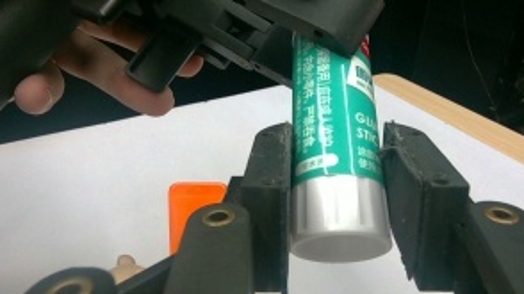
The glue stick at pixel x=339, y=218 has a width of 0.8 in.
